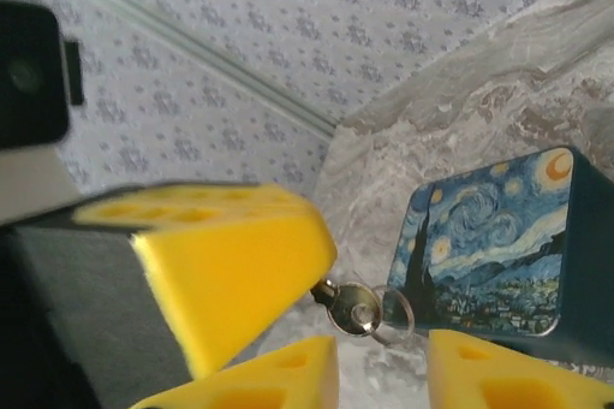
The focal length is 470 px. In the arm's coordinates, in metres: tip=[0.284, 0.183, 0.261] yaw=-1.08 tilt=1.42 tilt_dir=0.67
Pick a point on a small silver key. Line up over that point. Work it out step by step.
Small silver key: at (353, 307)
Where the gripper would land: below the picture
Error right in the picture ≈ -0.010 m
Error up in the picture ≈ 0.017 m
Picture right, in the arm's axes = (cos(yaw), sin(yaw)) = (cos(-1.08), sin(-1.08)) = (0.471, -0.882)
Picture up, in the arm's axes = (-sin(yaw), cos(yaw)) = (0.882, 0.471)
Move = error right * picture right + error up * picture up = -0.010 * (0.471, -0.882) + 0.017 * (0.882, 0.471) = (0.010, 0.017) m
New position = tip + move = (0.284, 0.183) + (0.010, 0.017) = (0.294, 0.200) m
Distance to move = sqrt(0.010^2 + 0.017^2) = 0.01972 m
Already lined up (within 0.02 m)? 0.01972 < 0.02, so yes
